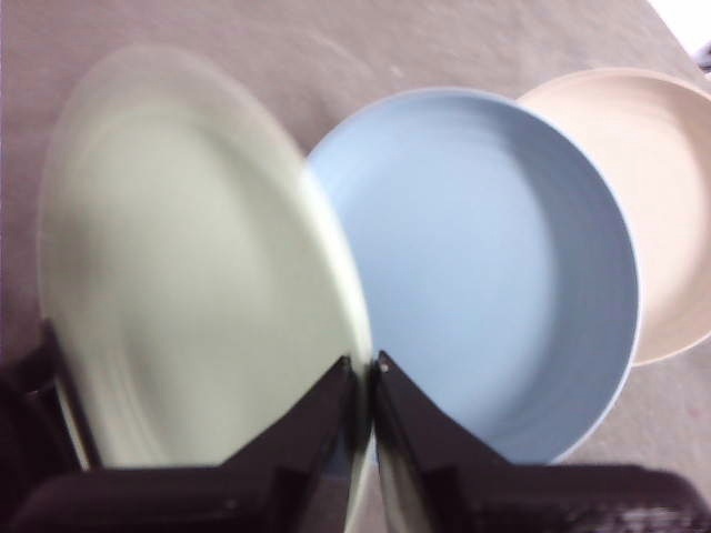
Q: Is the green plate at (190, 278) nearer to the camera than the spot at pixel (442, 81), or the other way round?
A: The green plate at (190, 278).
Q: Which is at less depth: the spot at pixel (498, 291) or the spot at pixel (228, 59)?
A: The spot at pixel (498, 291).
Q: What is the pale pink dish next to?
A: Another round dish
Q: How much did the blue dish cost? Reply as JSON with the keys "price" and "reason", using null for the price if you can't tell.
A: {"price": null, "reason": "The price can't be told from the photo."}
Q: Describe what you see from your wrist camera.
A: Dark gripper fingers are at the rim of a tilted pale green dish, with a blue dish and a pale pink dish resting on a greyish-brown surface beside it.
